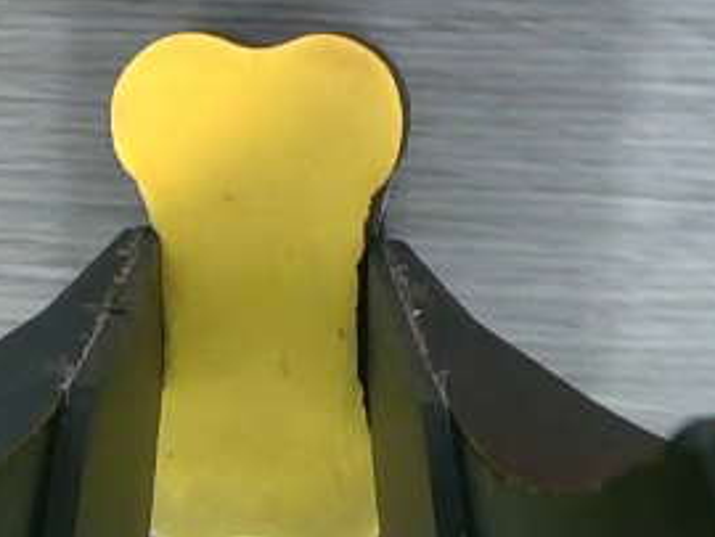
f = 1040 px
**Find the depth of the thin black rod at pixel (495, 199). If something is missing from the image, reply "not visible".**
not visible

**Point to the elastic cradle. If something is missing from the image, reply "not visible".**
not visible

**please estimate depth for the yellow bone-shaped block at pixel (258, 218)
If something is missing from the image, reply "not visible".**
The depth at the yellow bone-shaped block at pixel (258, 218) is 13.4 centimetres.

